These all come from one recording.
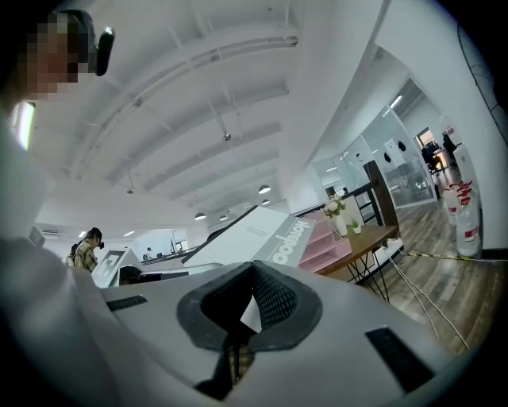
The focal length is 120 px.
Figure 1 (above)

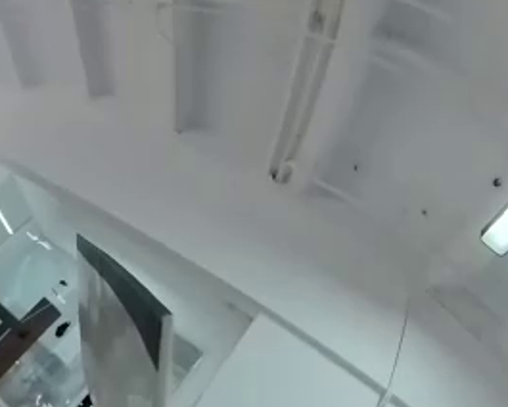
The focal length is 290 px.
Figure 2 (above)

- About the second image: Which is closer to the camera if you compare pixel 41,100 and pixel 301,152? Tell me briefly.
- Pixel 301,152, I think.
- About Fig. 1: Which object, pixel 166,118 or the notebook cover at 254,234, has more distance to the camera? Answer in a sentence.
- It would be pixel 166,118.
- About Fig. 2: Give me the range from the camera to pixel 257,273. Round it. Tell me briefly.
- Maybe 217 cm.
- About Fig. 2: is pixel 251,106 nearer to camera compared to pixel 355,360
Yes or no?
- No.
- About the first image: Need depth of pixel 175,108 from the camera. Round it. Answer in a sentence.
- I'd say 184 cm.
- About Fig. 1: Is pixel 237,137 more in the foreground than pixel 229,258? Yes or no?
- No.
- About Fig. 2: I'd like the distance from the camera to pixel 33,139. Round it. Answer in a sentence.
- That's 287 cm.
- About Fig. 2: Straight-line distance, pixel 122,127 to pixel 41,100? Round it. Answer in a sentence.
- My estimate is 163 cm.
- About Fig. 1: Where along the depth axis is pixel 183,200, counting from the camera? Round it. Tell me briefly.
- Somewhere near 561 cm.
